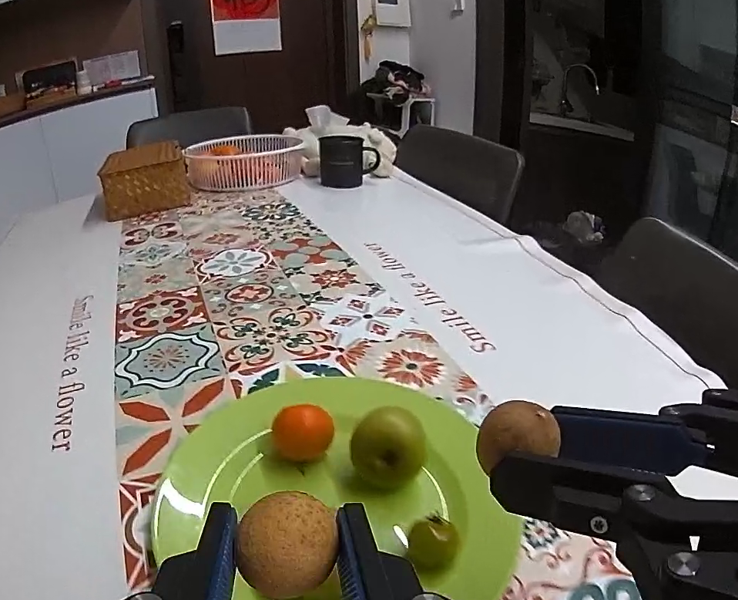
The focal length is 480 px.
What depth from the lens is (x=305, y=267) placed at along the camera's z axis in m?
0.58

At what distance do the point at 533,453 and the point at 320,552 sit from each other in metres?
0.06

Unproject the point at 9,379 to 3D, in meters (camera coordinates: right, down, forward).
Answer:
(-0.351, 0.063, 0.364)

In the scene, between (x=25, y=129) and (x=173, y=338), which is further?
(x=25, y=129)

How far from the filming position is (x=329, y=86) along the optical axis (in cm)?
236.4

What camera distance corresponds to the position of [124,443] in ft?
1.00

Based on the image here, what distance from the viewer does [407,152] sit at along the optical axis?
3.460 ft

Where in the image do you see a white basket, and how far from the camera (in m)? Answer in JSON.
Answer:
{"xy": [246, 163], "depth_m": 0.859}

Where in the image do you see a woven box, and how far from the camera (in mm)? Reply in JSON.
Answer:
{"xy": [144, 182], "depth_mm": 767}

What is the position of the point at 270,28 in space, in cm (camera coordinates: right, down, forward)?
(-42.2, -140.9, 209.8)

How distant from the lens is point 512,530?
0.794 feet

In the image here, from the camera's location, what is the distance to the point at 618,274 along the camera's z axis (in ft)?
1.91

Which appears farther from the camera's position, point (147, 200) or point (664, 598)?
point (147, 200)

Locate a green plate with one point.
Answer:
(216, 491)

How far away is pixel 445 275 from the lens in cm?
58.1

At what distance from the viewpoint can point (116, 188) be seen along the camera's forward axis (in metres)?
0.75

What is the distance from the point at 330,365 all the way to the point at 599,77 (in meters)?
3.19

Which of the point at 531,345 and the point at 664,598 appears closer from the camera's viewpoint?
the point at 664,598

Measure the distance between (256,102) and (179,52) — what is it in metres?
0.48

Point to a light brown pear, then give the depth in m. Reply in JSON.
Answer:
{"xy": [287, 544], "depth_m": 0.098}

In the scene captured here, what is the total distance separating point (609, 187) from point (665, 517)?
2789 millimetres

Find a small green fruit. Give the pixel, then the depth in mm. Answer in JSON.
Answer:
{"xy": [434, 541], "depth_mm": 226}

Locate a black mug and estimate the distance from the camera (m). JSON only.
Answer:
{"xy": [343, 159], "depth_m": 0.893}
